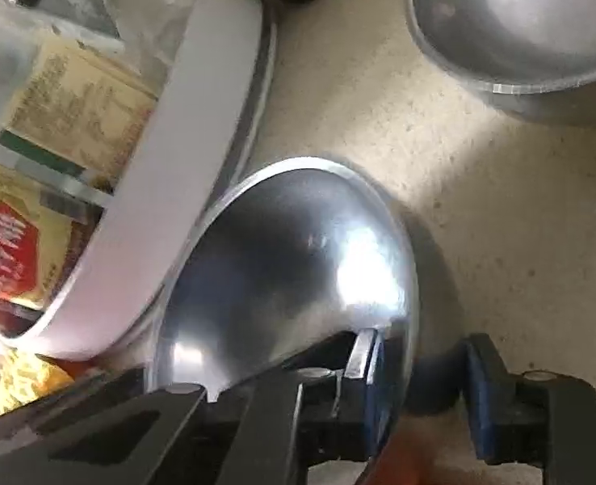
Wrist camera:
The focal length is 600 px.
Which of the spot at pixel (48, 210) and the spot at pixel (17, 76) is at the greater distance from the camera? The spot at pixel (48, 210)
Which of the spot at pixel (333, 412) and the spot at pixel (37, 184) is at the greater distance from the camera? The spot at pixel (37, 184)
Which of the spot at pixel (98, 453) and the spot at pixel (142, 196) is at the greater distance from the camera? The spot at pixel (142, 196)
